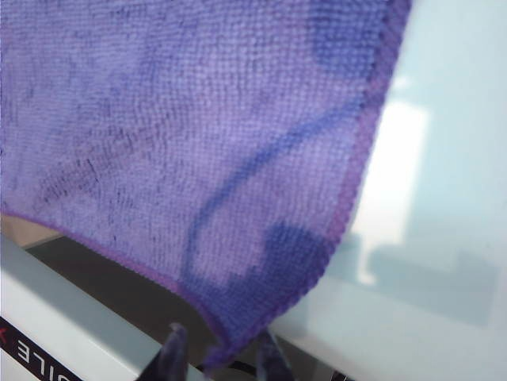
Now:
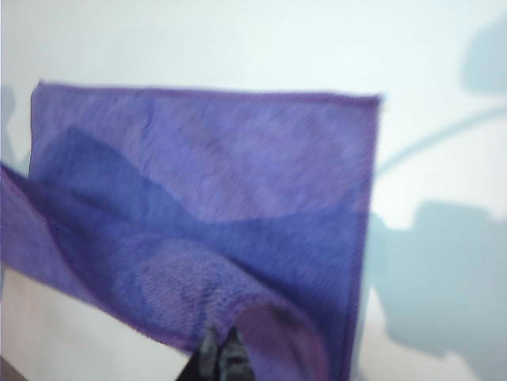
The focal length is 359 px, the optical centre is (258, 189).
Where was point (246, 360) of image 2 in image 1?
on the gripper
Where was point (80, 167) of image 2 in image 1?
out of view
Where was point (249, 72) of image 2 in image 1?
out of view
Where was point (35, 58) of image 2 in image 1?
out of view
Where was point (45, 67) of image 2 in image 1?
out of view
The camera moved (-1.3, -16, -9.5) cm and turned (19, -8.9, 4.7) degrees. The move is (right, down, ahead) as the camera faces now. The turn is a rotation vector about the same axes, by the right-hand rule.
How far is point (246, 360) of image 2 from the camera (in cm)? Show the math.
Same point in image 1: it moves with the camera, so can't triangulate
Estimated depth ≈ 8.2 cm
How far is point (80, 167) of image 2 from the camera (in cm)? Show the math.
Same point in image 1: out of view, so can't triangulate
Estimated depth ≈ 24.2 cm
